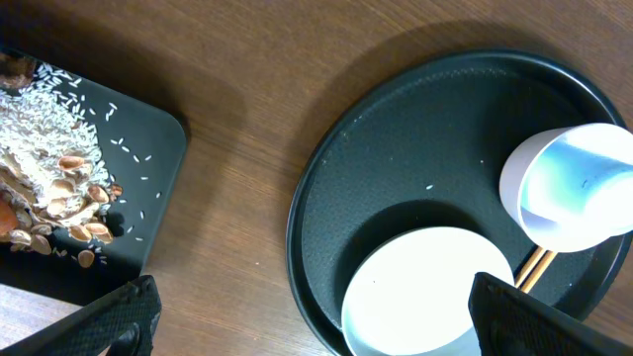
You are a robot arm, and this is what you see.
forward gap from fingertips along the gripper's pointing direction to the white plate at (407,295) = 18.6 centimetres
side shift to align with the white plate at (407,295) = Right 9.8 centimetres
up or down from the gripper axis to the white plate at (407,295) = Down
